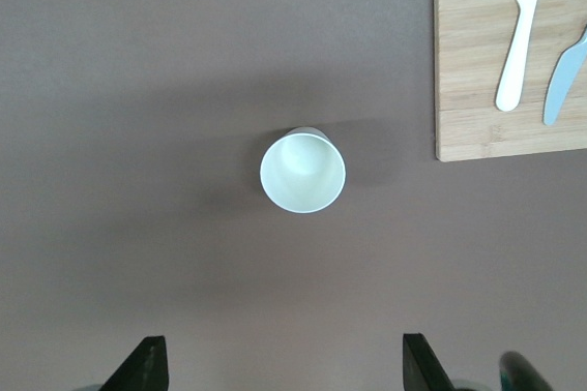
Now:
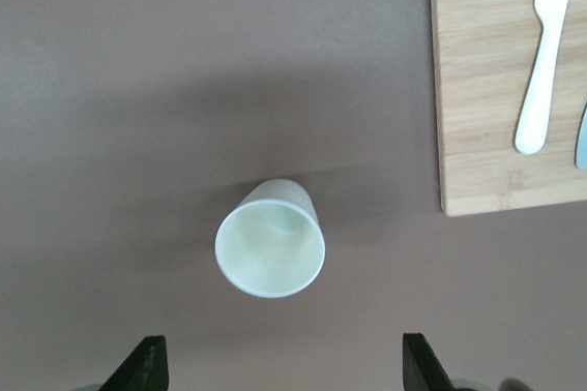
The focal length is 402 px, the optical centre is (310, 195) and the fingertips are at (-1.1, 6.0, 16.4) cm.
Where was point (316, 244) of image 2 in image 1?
[338, 173]
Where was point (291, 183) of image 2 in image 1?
[316, 129]
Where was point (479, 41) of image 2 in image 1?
[470, 19]
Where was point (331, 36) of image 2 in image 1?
[354, 12]
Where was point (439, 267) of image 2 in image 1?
[432, 206]
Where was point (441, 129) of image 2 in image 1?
[438, 89]
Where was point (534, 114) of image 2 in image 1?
[511, 79]
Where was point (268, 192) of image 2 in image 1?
[302, 131]
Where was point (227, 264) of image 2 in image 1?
[268, 184]
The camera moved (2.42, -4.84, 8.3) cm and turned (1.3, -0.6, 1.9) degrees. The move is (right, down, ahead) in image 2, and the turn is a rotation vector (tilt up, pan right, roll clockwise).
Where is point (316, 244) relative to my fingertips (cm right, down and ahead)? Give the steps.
In image 1: (338, 173)
Lens distortion: small
With the camera's turn undone = (338, 173) rotated by (-1.3, 0.6, -1.9) degrees = (342, 181)
Disparity in y = 181 − 244 = -63 px
Pixels from centre = 181 − 195 = -14 px
Depth = (focal length × move down − pixels from centre × move ahead) / disparity = (402 × (-4.84) − (-14) × 8.3) / (-63) = (-1945.68 − (-116.2)) / (-63) = -1829.48 / (-63) = 29.0 cm
Right of the camera = (x − centre x) × depth / focal length = (316 − 310) × 29.0 / 402 = 0.4 cm
Down from the camera = (y − centre y) × depth / focal length = (244 − 195) × 29.0 / 402 = 3.5 cm
From the fingertips = (right, down, depth) − fingertips = (0.4, 3.5, 29.0) − (-1.1, 6.0, 16.4) = (1.5, -2.5, 12.6) cm
Between the fingers? no
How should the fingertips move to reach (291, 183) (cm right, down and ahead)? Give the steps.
In image 1: (316, 129)
Lens distortion: small
With the camera's turn undone = (316, 129) rotated by (-1.3, 0.6, -1.9) degrees = (318, 138)
Disparity in y = 138 − 183 = -45 px
Pixels from centre = 138 − 195 = -57 px
Depth = (focal length × move down − pixels from centre × move ahead) / disparity = (402 × (-4.84) − (-57) × 8.3) / (-45) = (-1945.68 − (-473.1)) / (-45) = -1472.58 / (-45) = 32.7 cm
Right of the camera = (x − centre x) × depth / focal length = (291 − 310) × 32.7 / 402 = -1.5 cm
Down from the camera = (y − centre y) × depth / focal length = (183 − 195) × 32.7 / 402 = -1.0 cm
From the fingertips = (right, down, depth) − fingertips = (-1.5, -1.0, 32.7) − (-1.1, 6.0, 16.4) = (-0.4, -7.0, 16.3) cm
Between the fingers? no
